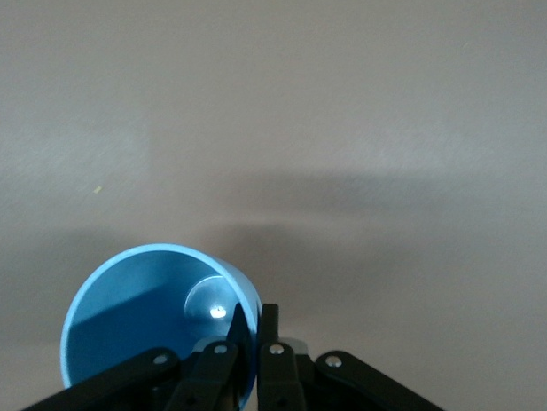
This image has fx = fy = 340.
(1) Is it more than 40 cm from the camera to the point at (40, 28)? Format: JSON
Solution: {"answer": false}
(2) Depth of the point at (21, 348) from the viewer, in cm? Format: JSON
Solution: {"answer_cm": 24.1}
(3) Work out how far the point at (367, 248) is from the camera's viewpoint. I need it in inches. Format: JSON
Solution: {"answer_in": 10.9}
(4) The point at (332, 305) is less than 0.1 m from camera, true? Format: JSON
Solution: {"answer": false}
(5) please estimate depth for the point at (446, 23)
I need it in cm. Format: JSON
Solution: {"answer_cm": 27.2}
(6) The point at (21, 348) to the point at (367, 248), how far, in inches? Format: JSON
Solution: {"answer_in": 10.4}
